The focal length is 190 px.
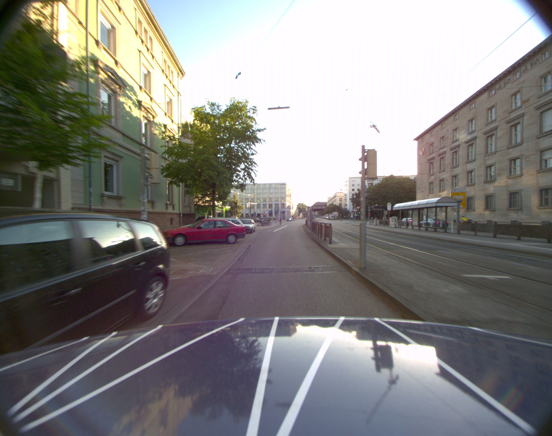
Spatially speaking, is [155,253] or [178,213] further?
[178,213]

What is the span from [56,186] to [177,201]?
36.5 ft

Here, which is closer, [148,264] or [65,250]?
[65,250]

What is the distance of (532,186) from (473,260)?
2719 cm

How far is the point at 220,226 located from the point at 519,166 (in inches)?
1408

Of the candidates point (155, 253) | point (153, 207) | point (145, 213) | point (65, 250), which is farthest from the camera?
point (153, 207)

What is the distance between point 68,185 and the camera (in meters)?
8.29

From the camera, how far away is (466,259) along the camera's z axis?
740 cm

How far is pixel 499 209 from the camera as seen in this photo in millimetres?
26322

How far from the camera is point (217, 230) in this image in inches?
421

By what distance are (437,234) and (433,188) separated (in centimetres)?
3336

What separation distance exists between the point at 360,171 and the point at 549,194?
3179 cm

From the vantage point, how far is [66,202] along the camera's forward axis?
8182mm

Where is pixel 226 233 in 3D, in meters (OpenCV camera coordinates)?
(-2.85, 0.76, 10.89)

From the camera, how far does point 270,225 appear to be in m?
35.8

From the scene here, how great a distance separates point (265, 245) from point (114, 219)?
335 inches

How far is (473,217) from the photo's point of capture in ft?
100

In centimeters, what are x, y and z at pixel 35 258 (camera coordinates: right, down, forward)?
(-211, 34, 169)

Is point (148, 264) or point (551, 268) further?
point (551, 268)

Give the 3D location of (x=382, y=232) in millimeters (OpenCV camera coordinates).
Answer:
(11350, 1338, 20860)

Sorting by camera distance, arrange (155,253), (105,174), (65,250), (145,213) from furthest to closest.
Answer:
(145,213) → (105,174) → (155,253) → (65,250)

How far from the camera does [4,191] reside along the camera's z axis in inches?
300

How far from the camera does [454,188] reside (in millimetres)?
34270
